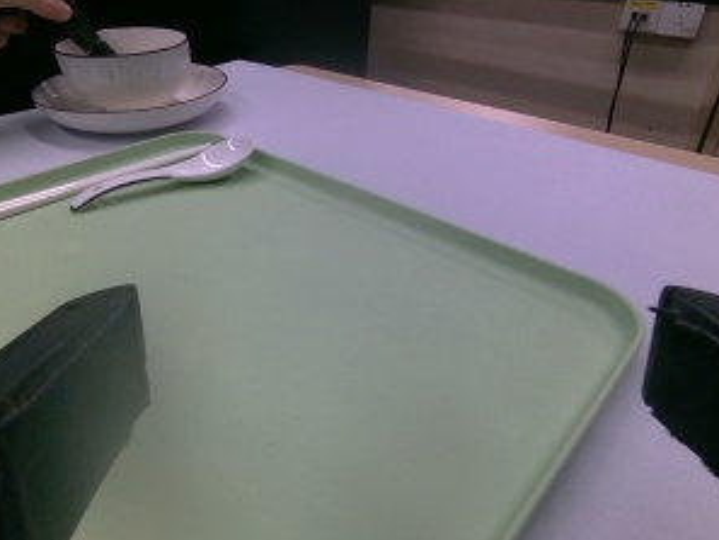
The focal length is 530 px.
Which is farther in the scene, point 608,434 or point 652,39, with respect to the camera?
point 652,39

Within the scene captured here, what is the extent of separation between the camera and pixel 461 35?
173.8 centimetres

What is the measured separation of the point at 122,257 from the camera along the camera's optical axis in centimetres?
30.1

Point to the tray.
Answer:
(320,342)

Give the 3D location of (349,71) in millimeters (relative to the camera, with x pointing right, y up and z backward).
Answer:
(-29, 595, -1573)

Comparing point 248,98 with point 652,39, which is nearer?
point 248,98

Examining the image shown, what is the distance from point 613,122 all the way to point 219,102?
1401 mm

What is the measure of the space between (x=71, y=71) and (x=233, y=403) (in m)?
0.41

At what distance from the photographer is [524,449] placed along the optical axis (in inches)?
7.89

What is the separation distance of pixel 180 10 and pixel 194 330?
3.235ft

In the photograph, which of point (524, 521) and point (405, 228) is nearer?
point (524, 521)

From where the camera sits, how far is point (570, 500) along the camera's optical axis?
186mm

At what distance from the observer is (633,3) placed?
142.2 cm

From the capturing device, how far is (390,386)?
0.738 ft

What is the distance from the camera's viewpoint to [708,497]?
188 millimetres

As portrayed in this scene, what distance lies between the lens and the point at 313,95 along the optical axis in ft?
1.85

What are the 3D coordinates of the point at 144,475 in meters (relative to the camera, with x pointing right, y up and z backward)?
(-0.078, -0.075, -0.189)

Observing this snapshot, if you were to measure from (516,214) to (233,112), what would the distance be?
0.31 m
